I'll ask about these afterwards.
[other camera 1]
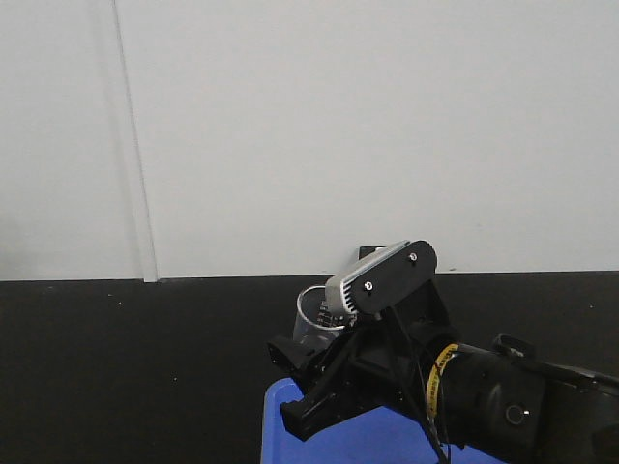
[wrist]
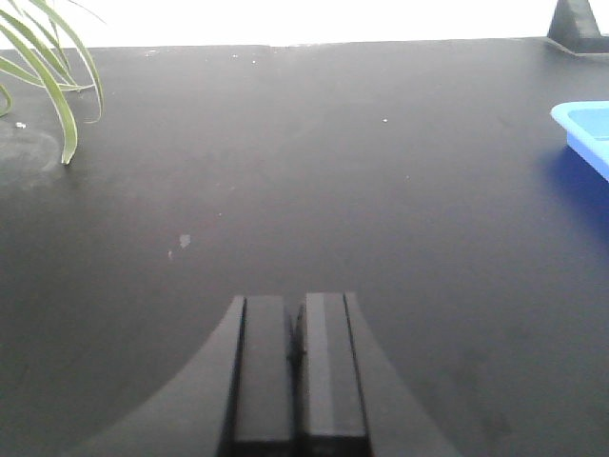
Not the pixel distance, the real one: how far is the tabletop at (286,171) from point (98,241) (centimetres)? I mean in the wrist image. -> 17.4
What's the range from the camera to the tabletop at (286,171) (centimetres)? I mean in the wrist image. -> 43.9
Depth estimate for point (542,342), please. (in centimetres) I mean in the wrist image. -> 27.4
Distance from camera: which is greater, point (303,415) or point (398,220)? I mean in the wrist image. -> point (398,220)
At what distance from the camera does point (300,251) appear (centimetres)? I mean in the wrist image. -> 34.5
